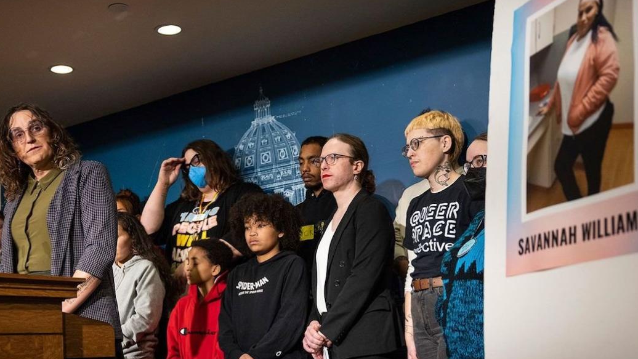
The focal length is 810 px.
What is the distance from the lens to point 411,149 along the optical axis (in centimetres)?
379

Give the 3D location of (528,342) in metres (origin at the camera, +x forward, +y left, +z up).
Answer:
(1.49, -0.38, -0.30)

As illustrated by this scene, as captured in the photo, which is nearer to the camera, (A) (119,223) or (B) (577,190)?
(B) (577,190)

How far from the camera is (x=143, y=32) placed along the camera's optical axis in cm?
497

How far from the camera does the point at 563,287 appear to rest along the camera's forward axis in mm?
1406

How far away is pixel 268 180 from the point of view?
5595 millimetres

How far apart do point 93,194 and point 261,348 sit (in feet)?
4.72

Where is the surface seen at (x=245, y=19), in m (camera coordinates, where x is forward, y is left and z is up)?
(4.84, 0.44, 0.96)

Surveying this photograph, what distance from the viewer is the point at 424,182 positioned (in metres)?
4.65

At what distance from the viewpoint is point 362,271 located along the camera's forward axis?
3.65 m

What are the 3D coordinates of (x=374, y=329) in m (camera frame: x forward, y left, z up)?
(3.59, -0.25, -0.67)

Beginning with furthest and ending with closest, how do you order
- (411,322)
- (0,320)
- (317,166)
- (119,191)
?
(119,191)
(317,166)
(411,322)
(0,320)

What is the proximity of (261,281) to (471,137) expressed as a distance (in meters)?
1.46

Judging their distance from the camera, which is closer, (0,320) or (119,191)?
(0,320)

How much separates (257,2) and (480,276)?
266 cm

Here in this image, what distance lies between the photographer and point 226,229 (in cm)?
491

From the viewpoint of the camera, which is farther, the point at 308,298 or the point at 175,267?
the point at 175,267

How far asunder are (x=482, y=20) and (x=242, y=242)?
1890 mm

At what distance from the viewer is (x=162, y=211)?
557 centimetres

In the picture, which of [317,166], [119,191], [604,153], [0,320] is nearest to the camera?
[604,153]

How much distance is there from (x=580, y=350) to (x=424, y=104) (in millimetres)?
3609

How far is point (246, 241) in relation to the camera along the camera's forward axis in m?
4.39

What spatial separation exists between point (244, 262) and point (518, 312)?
296cm
